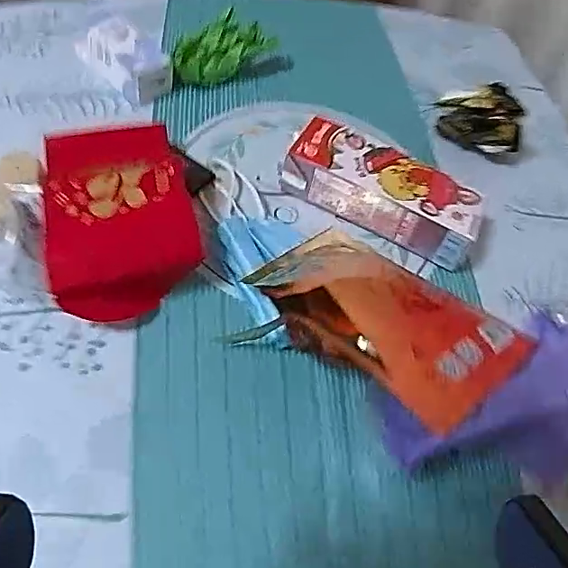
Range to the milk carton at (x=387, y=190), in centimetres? 34.1
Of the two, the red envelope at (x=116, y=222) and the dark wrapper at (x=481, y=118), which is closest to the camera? red envelope
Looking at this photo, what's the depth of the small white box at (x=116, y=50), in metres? 0.393
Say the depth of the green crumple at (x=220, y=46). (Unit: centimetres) 40.3
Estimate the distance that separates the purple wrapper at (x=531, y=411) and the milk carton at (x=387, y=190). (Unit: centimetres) 17.5
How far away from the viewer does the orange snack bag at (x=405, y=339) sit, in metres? 0.248
